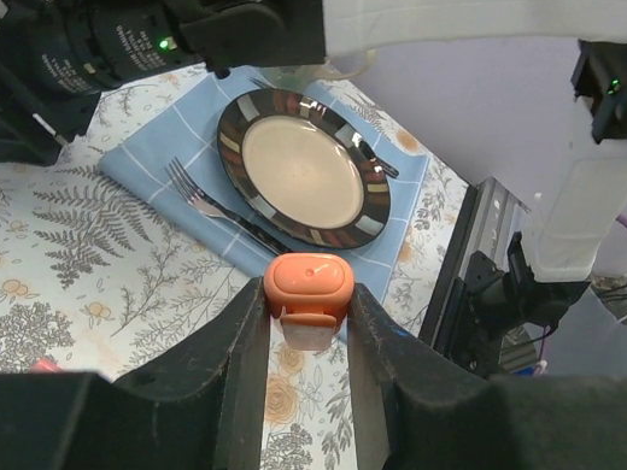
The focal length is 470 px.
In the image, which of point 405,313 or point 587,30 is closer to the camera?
point 587,30

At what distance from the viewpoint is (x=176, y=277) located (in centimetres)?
41.2

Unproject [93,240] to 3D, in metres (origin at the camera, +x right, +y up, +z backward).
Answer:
(-0.183, -0.005, -0.391)

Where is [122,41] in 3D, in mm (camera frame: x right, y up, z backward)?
(-112, 113, -275)

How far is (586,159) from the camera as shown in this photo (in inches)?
13.80

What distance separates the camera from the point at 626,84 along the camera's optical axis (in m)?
0.28

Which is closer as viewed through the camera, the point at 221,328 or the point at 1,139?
the point at 221,328

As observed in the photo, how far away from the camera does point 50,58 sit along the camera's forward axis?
11.37 inches

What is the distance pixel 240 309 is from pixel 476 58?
0.68 meters

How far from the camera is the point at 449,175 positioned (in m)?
0.74

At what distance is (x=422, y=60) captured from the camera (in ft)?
2.33

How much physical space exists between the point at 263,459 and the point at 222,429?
0.34 m

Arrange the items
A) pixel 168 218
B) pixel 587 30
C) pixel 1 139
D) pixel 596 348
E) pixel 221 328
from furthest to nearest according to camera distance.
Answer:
pixel 596 348, pixel 168 218, pixel 1 139, pixel 587 30, pixel 221 328

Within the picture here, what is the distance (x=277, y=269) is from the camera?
0.12m

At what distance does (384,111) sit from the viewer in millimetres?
780

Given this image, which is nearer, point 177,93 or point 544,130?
point 177,93

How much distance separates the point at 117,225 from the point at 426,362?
37.8 centimetres

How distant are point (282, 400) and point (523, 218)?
0.56m

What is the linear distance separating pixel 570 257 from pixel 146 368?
451mm

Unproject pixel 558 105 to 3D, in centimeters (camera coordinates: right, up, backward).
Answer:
(35.5, 18.7, -67.9)

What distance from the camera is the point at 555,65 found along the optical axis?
2.123 ft

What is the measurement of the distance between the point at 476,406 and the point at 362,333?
0.06 meters

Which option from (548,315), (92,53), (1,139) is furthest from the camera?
(548,315)
